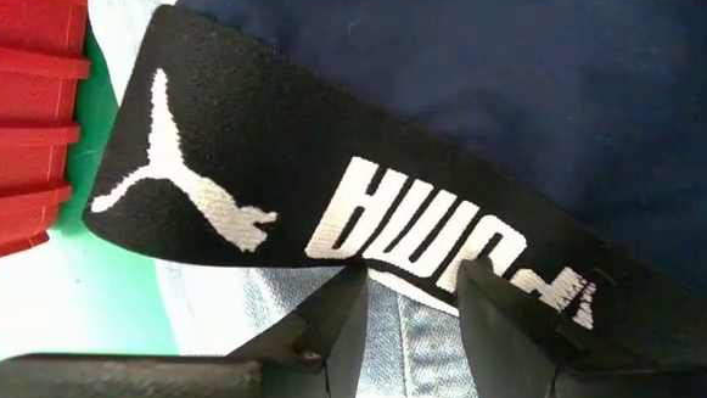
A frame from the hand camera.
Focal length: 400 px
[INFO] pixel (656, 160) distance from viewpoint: 4 inches
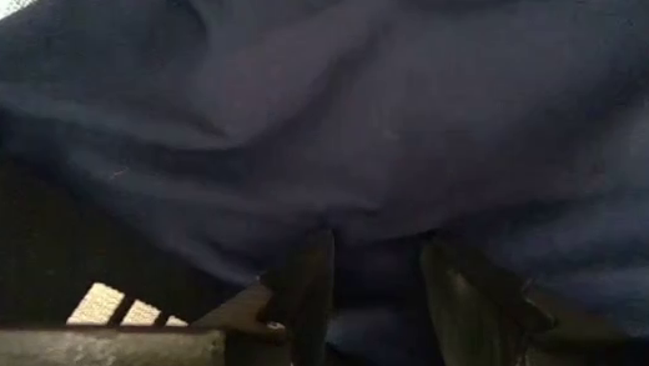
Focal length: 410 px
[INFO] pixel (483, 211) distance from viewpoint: 4 inches
